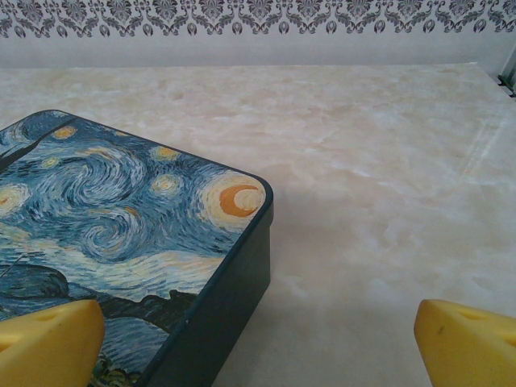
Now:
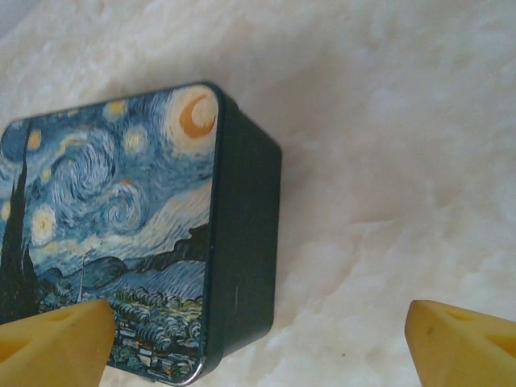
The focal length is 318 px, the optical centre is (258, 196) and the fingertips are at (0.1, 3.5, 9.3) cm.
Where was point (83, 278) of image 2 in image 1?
[1, 277]
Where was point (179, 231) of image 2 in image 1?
[159, 286]
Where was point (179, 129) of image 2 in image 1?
[216, 199]
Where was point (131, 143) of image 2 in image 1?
[160, 185]
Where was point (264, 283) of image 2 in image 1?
out of view
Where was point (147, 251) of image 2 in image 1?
[106, 288]
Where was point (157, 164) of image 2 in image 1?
[176, 214]
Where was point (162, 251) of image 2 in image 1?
[124, 297]
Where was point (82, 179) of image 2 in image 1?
[86, 186]
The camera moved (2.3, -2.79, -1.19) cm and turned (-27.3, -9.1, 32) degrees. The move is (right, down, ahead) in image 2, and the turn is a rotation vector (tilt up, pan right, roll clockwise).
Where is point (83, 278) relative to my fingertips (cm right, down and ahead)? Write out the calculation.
Same point in image 1: (1, 277)
Lens distortion: small
Without the rotation = (1, 277) rotated by (27.3, 9.1, -32) degrees = (119, 221)
Parallax in y = 221 - 278 = -57 px
Pixels from centre = 221 - 196 = 25 px
Depth = (focal length · move down - pixels from centre · move ahead) / parallax = (318 · (-2.79) - 25 · (-1.19)) / (-57) = (-887.22 - (-29.75)) / (-57) = -857.47 / (-57) = 15.0 cm
Right of the camera = (x - centre x) · depth / focal length = (83 - 258) · 15.0 / 318 = -8.3 cm
Down from the camera = (y - centre y) · depth / focal length = (278 - 196) · 15.0 / 318 = 3.9 cm
Offset = (right, down, depth) - fingertips = (-8.3, 3.9, 15.0) - (0.1, 3.5, 9.3) = (-8.4, 0.4, 5.7) cm
Between the fingers? no
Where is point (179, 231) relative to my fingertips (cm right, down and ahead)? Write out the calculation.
Same point in image 1: (159, 286)
Lens distortion: small
Without the rotation = (159, 286) rotated by (27.3, 9.1, -32) degrees = (231, 161)
Parallax in y = 161 - 231 = -70 px
Pixels from centre = 161 - 196 = -35 px
Depth = (focal length · move down - pixels from centre · move ahead) / parallax = (318 · (-2.79) - (-35) · (-1.19)) / (-70) = (-887.22 - 41.65) / (-70) = -928.87 / (-70) = 13.3 cm
Right of the camera = (x - centre x) · depth / focal length = (179 - 258) · 13.3 / 318 = -3.3 cm
Down from the camera = (y - centre y) · depth / focal length = (231 - 196) · 13.3 / 318 = 1.5 cm
Offset = (right, down, depth) - fingertips = (-3.3, 1.5, 13.3) - (0.1, 3.5, 9.3) = (-3.4, -2.0, 4.0) cm
Between the fingers? no
